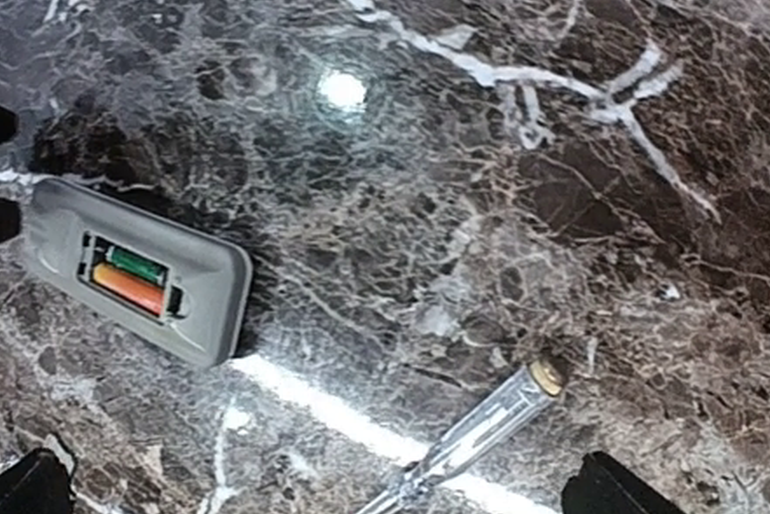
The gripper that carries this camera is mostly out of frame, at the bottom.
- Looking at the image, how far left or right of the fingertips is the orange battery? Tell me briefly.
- About 8.6 cm left.
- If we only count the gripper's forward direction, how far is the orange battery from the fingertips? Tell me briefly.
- 13.7 cm ahead.
